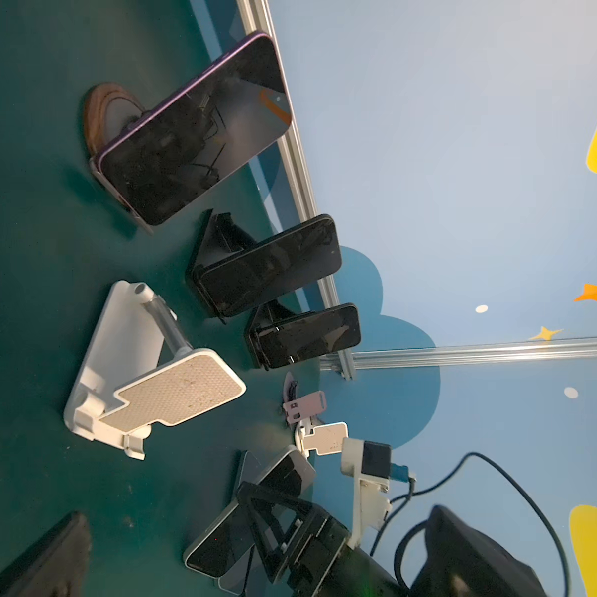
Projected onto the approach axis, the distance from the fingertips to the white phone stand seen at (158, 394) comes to 10.5 centimetres.
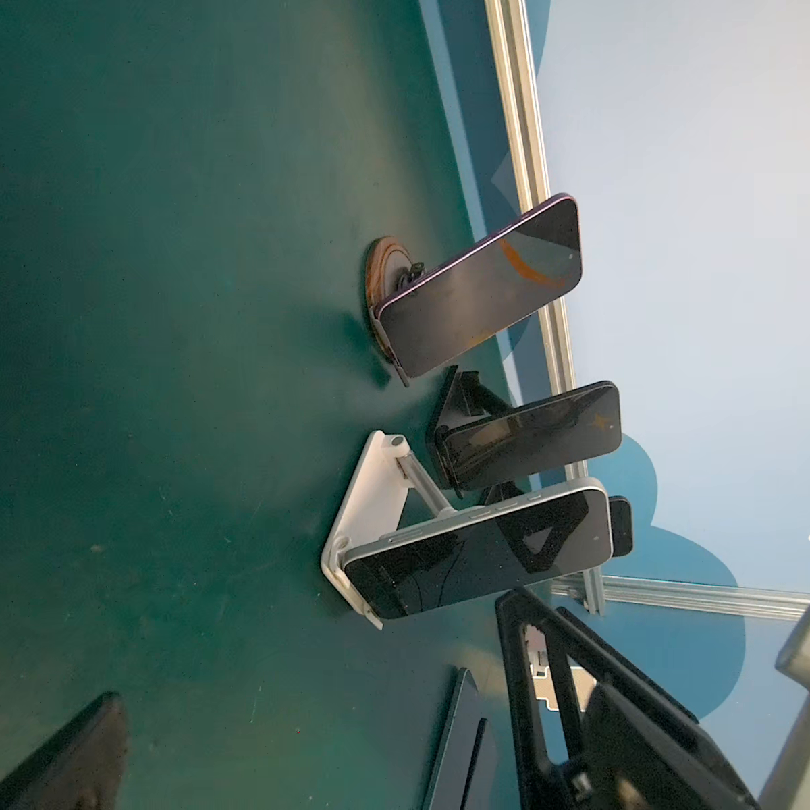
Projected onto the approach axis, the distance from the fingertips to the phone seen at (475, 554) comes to 13.3 centimetres.
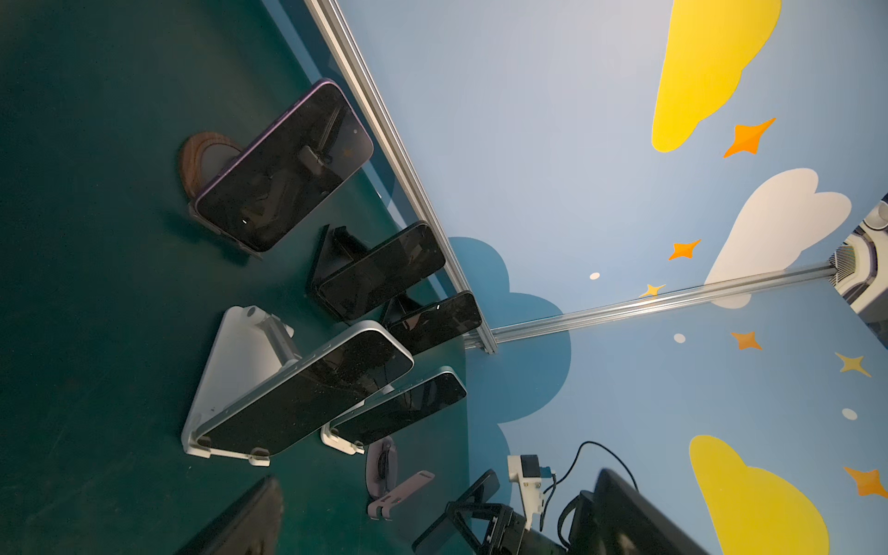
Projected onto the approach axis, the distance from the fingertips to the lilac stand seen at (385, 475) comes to 21.0 centimetres.
